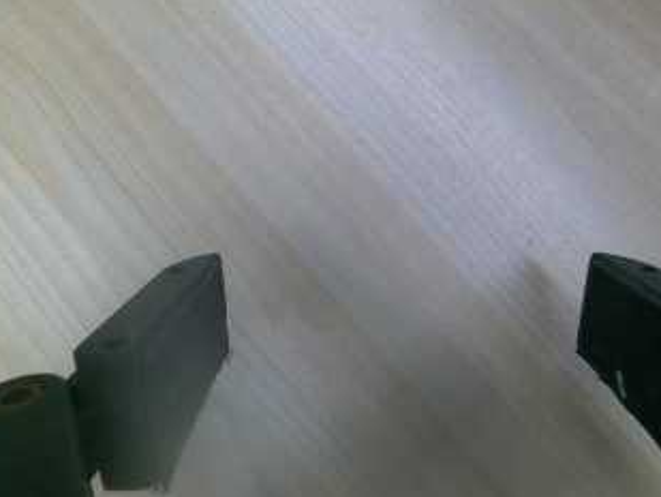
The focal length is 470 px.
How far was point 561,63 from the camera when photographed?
0.380 feet

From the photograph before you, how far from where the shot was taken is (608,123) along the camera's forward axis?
0.375 feet

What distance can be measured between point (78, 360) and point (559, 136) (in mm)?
115

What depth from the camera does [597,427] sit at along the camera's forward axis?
0.368 ft

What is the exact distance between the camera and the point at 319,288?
12.2 centimetres

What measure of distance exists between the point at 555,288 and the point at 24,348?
143mm

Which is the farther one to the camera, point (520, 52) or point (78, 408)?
point (520, 52)

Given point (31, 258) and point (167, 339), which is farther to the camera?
point (31, 258)

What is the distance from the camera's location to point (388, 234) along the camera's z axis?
120mm

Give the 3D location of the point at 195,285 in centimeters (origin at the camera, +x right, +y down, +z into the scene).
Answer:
(-2.4, 0.7, 8.5)

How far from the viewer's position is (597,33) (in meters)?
0.115

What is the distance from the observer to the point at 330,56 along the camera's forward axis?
123 millimetres

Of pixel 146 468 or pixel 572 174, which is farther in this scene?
pixel 572 174

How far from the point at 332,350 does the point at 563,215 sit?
0.069 meters

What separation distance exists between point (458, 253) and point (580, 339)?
36mm

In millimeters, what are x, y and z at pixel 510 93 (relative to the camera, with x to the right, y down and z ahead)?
(47, -40, 117)

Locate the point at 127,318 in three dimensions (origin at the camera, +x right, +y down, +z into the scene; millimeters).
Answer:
(-31, 11, 73)

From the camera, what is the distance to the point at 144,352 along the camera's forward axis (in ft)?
0.216

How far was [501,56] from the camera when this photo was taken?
11.8 centimetres

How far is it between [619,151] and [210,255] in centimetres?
10.3
